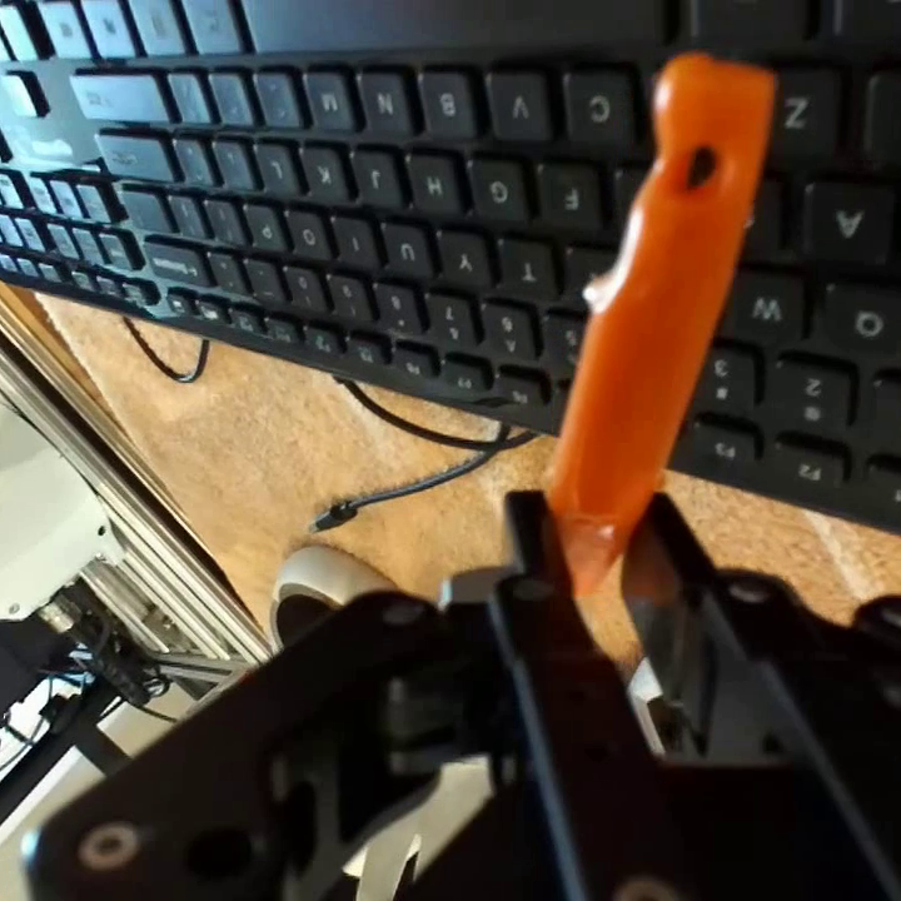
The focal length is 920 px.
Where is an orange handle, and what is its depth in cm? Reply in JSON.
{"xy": [655, 298], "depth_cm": 12.4}
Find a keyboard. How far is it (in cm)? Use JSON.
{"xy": [320, 179], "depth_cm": 24.2}
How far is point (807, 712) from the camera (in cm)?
9.3
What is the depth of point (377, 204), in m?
0.233
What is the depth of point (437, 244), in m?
0.232
